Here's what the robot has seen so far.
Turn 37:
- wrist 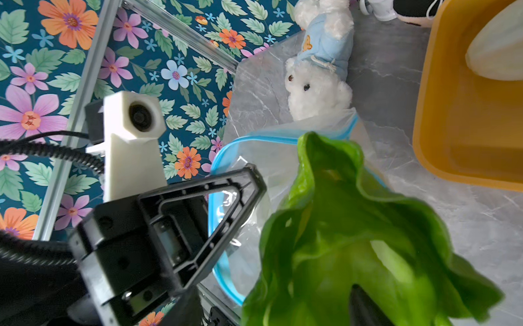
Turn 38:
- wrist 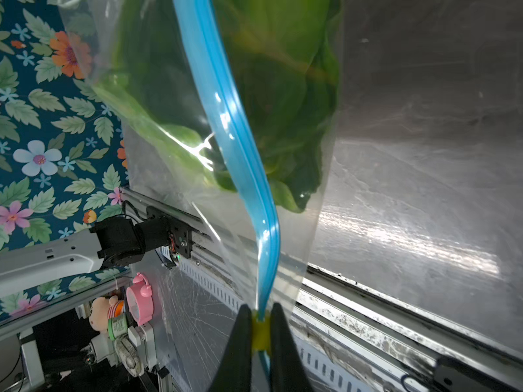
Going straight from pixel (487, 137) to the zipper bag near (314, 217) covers 0.160 m.
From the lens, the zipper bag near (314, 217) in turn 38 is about 0.270 m away.
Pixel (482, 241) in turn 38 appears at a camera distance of 0.178 m.
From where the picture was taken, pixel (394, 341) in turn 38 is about 0.233 m away.
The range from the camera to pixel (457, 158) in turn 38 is 0.178 m.
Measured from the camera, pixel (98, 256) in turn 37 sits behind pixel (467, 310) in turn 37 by 0.035 m.
